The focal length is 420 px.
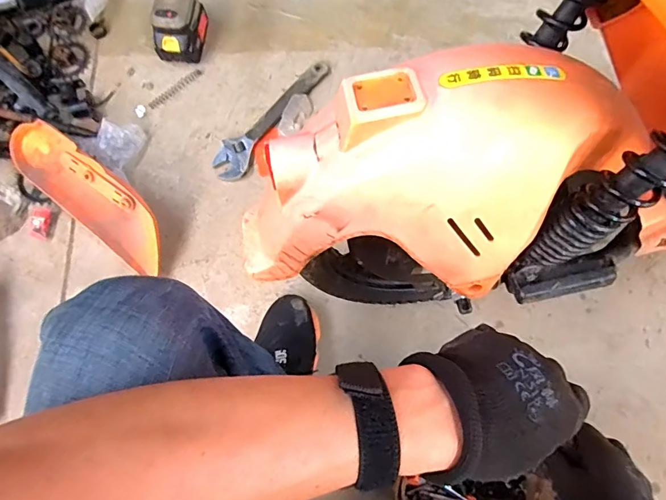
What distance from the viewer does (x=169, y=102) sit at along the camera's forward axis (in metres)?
0.81

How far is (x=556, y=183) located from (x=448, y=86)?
12.3 cm

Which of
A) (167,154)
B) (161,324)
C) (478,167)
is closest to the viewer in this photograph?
(161,324)

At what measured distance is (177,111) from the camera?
2.622ft

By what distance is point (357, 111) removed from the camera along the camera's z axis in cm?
34.1

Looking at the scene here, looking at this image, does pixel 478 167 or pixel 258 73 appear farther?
pixel 258 73

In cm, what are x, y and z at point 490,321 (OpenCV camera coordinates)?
(26.3, 11.9, 70.6)

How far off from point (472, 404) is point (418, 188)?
0.18 m

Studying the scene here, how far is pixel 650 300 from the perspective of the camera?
28.07 inches

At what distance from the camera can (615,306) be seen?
27.95 inches

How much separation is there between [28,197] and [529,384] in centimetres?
84.2

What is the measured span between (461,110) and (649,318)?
0.60 m

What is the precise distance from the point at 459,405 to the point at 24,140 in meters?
0.80

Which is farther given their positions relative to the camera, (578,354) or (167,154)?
(167,154)

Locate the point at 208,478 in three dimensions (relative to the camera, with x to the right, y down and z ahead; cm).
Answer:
(-5.3, 9.8, 18.2)

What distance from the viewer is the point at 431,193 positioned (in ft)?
1.16

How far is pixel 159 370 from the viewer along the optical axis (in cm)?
23.5

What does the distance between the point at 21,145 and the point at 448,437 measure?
31.66 inches

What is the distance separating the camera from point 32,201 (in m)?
0.75

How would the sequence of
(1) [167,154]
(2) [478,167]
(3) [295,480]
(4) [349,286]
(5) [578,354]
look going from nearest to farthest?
1. (3) [295,480]
2. (2) [478,167]
3. (4) [349,286]
4. (5) [578,354]
5. (1) [167,154]

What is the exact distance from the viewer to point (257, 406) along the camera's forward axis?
20.4cm

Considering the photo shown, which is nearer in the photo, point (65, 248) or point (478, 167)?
point (478, 167)

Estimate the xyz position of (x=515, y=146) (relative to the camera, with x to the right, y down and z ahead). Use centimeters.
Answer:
(14.8, -8.4, 34.4)
